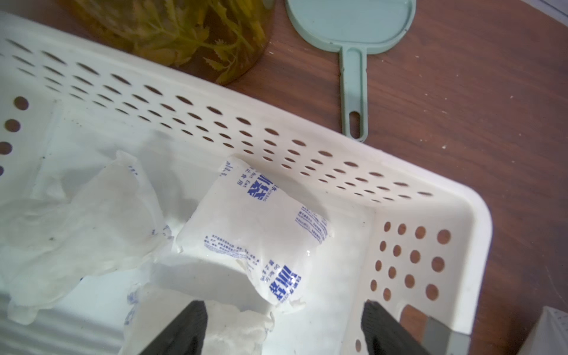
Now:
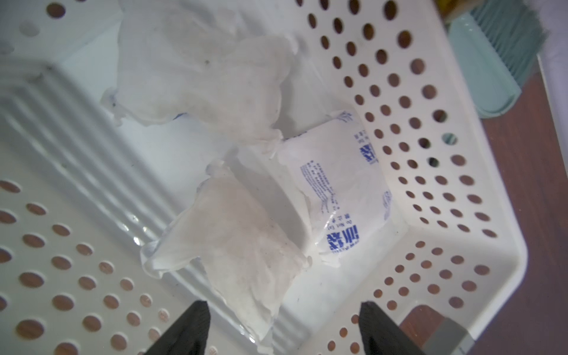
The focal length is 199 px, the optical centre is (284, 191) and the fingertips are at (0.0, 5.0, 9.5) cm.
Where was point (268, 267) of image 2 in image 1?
out of view
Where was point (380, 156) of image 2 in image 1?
[287, 172]
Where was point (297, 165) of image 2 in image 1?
[201, 245]
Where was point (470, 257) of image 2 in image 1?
[429, 224]
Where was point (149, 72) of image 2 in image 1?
[17, 276]
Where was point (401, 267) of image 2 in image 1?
[379, 263]
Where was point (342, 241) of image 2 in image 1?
[281, 288]
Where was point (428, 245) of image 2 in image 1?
[393, 225]
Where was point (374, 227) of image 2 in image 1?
[308, 253]
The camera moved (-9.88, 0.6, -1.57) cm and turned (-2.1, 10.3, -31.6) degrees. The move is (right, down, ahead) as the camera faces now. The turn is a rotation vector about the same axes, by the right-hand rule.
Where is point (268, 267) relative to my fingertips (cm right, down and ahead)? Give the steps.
Match in image 1: out of view, so can't triangulate
Estimated depth ≈ 13.3 cm
Right of the camera ≈ -1.0 cm
Down from the camera ≈ 4.7 cm
Offset = (right, down, depth) - fingertips = (-1.0, 4.7, 13.3) - (0.0, 5.0, 9.5) = (-1.0, -0.3, 3.8) cm
If I closed now, would that point be between the fingertips? no
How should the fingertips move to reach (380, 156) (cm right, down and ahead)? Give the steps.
Match in image 1: (287, 172)
Lens distortion: small
With the camera's turn undone = (287, 172) rotated by (2.1, -10.3, 31.6) degrees = (264, 160)
Parallax in x = 264 - 380 = -116 px
Pixels from centre = 264 - 284 = -20 px
Depth = (focal length * move right - pixels from centre * move ahead) / parallax = (199 * (-9.88) - (-20) * (-1.57)) / (-116) = (-1966.12 - 31.4) / (-116) = -1997.52 / (-116) = 17.2 cm
Right of the camera ≈ 8.4 cm
Down from the camera ≈ -2.9 cm
Offset = (right, down, depth) - fingertips = (8.4, -2.9, 17.2) - (0.0, 5.0, 9.5) = (8.4, -7.9, 7.7) cm
If I closed now, would that point be between the fingertips? no
